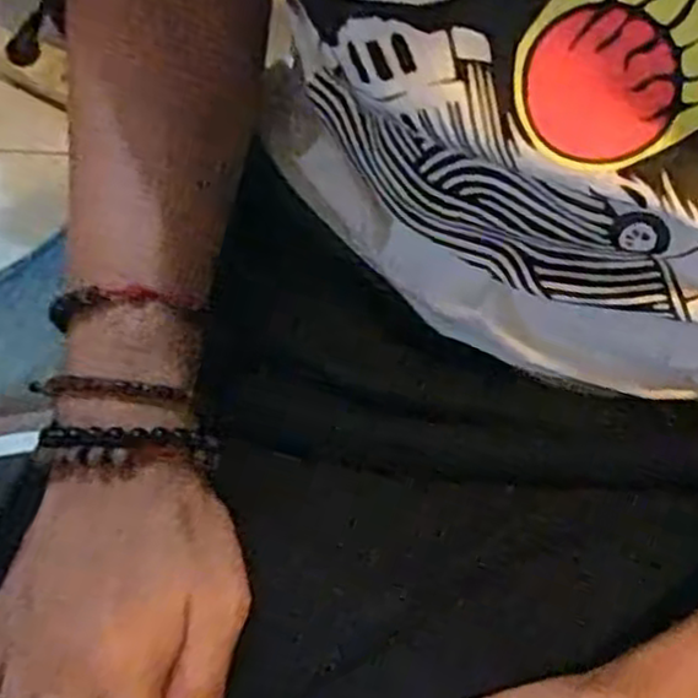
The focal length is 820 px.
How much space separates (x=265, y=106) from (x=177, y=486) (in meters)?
0.19

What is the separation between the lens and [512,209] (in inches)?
11.89

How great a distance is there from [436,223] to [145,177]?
0.415 feet

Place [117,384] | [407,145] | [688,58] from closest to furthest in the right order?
[688,58] → [407,145] → [117,384]

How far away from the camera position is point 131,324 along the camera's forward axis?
357mm

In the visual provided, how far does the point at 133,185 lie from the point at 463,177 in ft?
0.48

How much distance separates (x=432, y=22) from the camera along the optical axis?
258mm

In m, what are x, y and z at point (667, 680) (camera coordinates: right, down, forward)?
(0.120, 0.126, 0.284)

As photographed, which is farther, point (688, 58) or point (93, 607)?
point (93, 607)

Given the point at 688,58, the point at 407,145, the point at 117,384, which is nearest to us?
the point at 688,58

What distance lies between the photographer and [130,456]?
0.35 metres

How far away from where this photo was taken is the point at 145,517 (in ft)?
1.14

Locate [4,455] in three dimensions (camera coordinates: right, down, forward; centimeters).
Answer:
(-15.4, 5.3, 41.8)

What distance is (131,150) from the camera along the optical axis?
0.38m

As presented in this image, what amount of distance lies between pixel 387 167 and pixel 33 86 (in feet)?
3.27

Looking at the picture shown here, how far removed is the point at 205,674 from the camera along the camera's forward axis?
0.34 m

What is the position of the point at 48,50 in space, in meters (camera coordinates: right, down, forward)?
(-0.357, -0.361, 1.189)

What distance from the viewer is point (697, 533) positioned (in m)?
0.35

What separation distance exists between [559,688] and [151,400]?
0.653ft

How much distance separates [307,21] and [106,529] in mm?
203

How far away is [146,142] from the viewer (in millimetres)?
384
